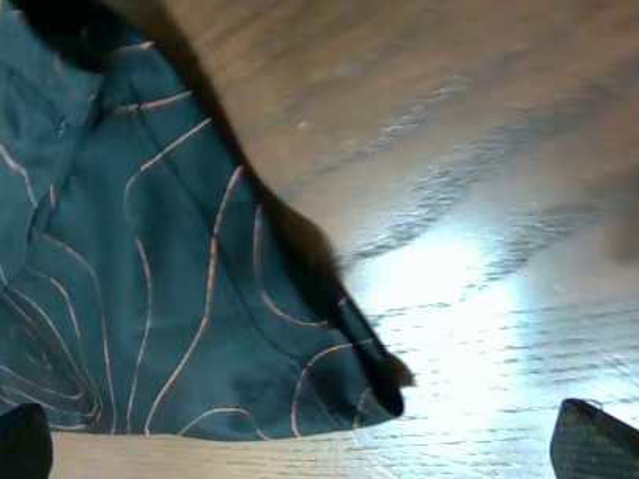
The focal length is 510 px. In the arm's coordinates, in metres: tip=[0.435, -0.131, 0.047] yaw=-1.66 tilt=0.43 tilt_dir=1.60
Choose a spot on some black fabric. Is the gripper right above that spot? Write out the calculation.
Black fabric: at (48, 263)
Where the gripper would land: (385, 295)
Error right in the image ~ -0.113 m
Error up in the image ~ -0.008 m (measured parallel to the ground, though from here the point appears above the landing spot)
Image right, in the arm's axes = (cos(yaw), sin(yaw)) = (cos(-1.66), sin(-1.66)) = (-0.089, -0.996)
Image up, in the arm's axes = (-sin(yaw), cos(yaw)) = (0.996, -0.089)
Move = error right * image right + error up * image up = -0.113 * (-0.089, -0.996) + (-0.008) * (0.996, -0.089) = (0.002, 0.113) m
Goal = tip + move = (0.435, -0.131) + (0.002, 0.113) = (0.437, -0.018) m
Length of the move = sqrt(0.002**2 + 0.113**2) = 0.113 m
Lined up (within 0.02 m)? 0.113 >= 0.02, so no
